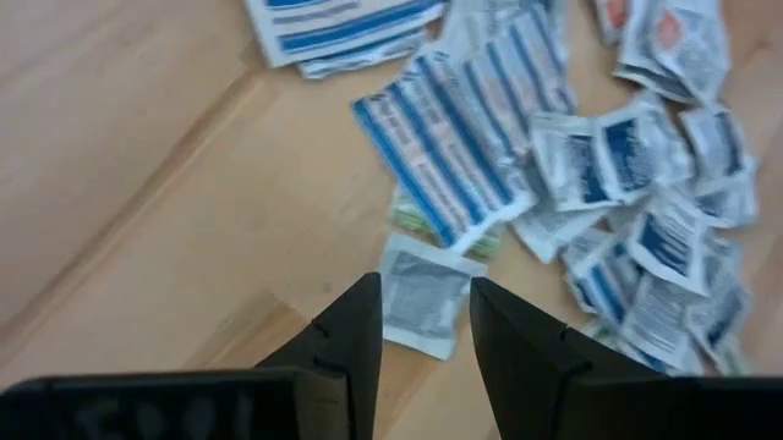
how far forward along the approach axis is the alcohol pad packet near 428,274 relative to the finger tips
6.5 cm
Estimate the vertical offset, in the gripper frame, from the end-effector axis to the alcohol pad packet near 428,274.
Down: 2.8 cm
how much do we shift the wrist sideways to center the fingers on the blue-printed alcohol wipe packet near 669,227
Right: 13.3 cm
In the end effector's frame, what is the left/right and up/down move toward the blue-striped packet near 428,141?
Right: 0.5 cm / up: 3.0 cm
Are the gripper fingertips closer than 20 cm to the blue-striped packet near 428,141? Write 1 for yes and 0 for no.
1
